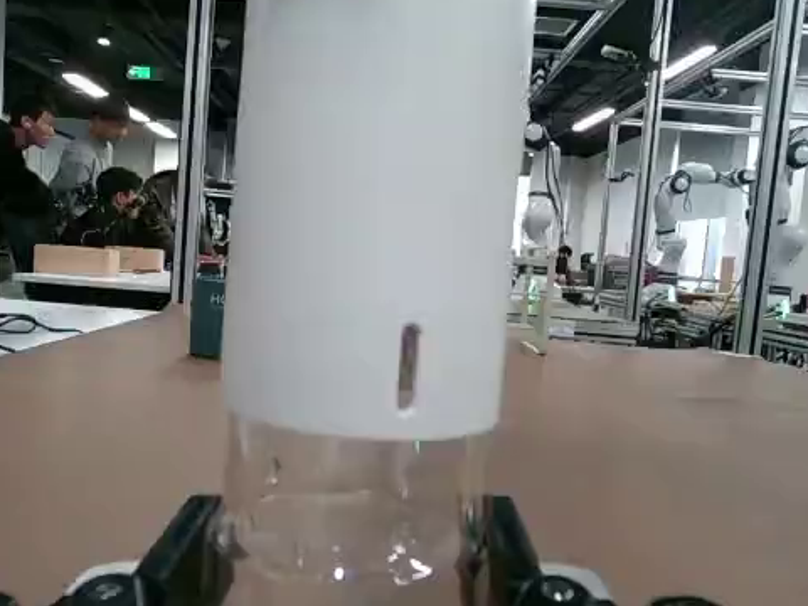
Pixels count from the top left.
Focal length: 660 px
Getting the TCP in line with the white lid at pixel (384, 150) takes 0.3 in right and 3.2 in up.
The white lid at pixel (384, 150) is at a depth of 4.2 in.
